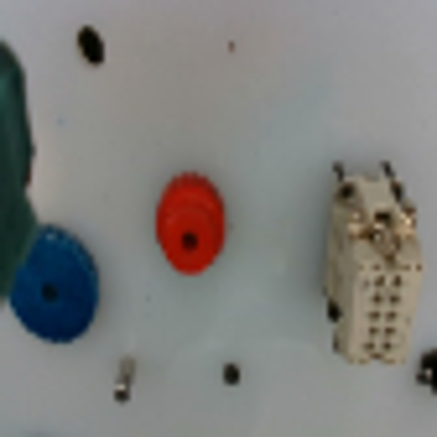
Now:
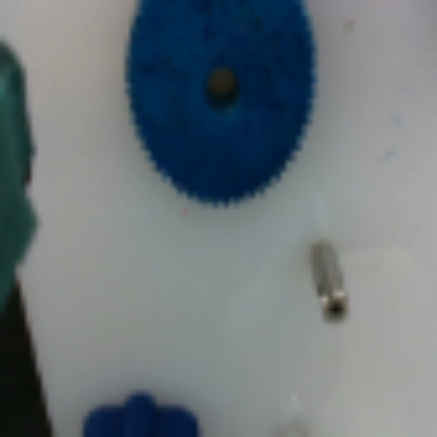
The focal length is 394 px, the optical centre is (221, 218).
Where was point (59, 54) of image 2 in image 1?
out of view
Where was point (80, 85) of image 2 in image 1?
out of view
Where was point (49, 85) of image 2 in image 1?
out of view
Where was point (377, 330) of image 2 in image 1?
out of view
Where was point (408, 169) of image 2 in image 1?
out of view
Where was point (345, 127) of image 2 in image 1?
out of view
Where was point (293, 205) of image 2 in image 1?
out of view
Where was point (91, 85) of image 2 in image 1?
out of view
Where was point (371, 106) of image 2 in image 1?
out of view
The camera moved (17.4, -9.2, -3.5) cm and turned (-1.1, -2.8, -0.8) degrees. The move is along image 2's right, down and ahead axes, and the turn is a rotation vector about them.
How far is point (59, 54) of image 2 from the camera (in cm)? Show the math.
In image 1: out of view, so can't triangulate
Depth: about 30.4 cm
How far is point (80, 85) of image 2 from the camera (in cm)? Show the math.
In image 1: out of view, so can't triangulate
Depth: about 31.4 cm
